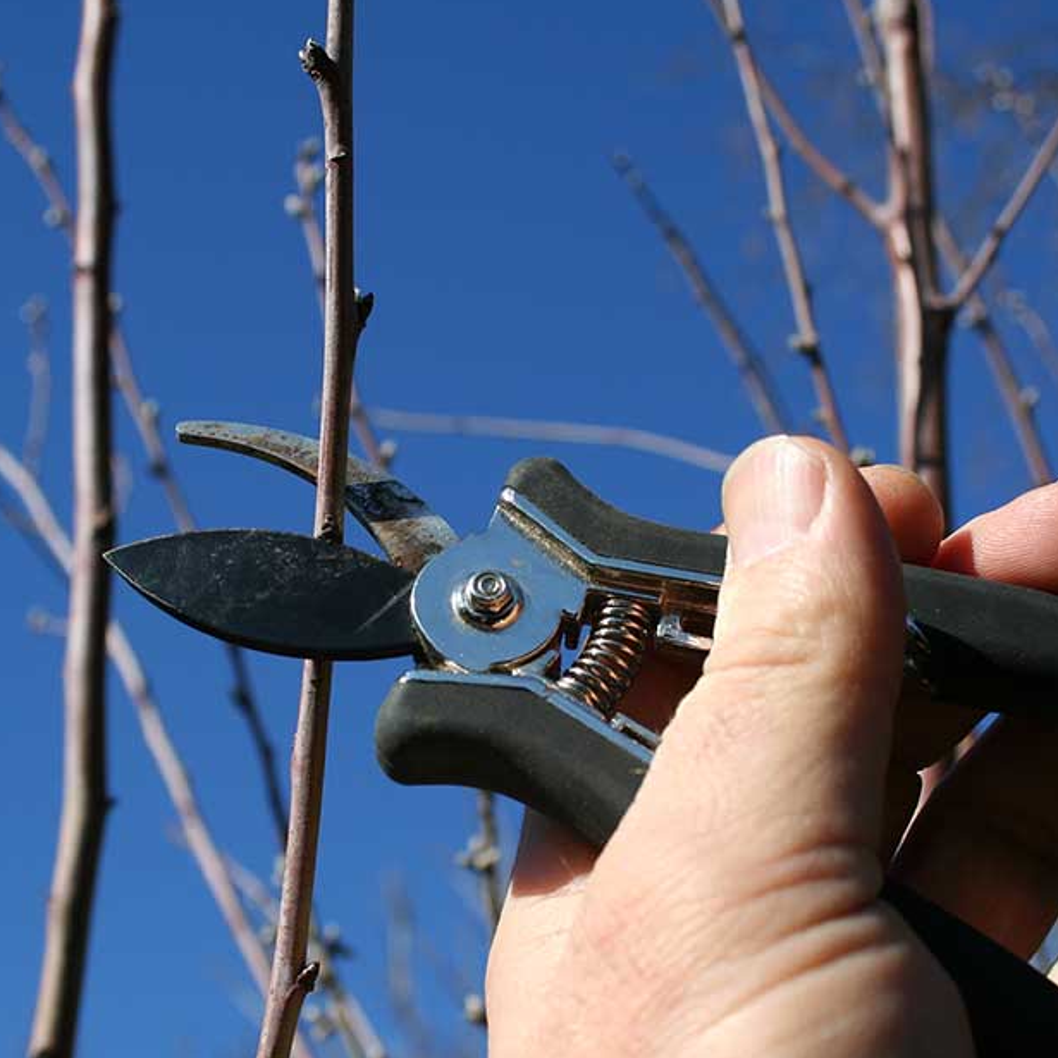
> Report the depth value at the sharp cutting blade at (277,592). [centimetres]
42.9 cm
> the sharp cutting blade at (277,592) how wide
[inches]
0.7 in
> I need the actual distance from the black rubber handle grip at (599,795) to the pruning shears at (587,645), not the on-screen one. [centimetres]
4.1 cm
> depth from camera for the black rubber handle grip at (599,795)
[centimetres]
40.1 cm
